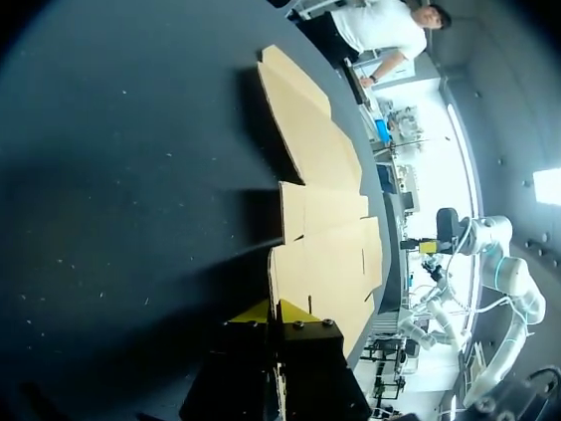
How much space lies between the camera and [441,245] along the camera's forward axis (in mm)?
348

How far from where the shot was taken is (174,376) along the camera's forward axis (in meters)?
0.06

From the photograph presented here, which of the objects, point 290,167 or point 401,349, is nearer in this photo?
point 290,167

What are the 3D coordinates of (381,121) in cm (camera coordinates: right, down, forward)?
(94.9, -85.1, 169.1)

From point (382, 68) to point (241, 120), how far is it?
1481mm

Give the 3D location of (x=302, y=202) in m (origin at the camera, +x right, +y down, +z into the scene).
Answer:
(0.017, -0.006, 0.157)

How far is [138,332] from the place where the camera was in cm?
5.7

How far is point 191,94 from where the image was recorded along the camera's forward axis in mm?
101

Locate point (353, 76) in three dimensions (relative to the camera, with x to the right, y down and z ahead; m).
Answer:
(0.511, -0.948, 1.181)

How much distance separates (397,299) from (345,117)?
1.17 m

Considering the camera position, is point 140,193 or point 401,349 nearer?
point 140,193

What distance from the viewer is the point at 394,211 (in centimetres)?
112.9

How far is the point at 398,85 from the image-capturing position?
3.16 meters

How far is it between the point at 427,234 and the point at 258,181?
4761 mm

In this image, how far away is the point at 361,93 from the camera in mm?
1178

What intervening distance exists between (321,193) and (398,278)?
3.973ft

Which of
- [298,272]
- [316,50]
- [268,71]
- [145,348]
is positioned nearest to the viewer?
[145,348]

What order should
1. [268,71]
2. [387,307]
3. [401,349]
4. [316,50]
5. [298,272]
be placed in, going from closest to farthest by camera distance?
[298,272], [268,71], [316,50], [387,307], [401,349]

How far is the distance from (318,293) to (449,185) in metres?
4.84

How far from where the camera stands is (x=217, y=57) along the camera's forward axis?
12.3 centimetres

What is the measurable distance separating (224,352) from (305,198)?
0.12 meters

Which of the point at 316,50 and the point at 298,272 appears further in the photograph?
the point at 316,50

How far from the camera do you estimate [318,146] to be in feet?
0.69
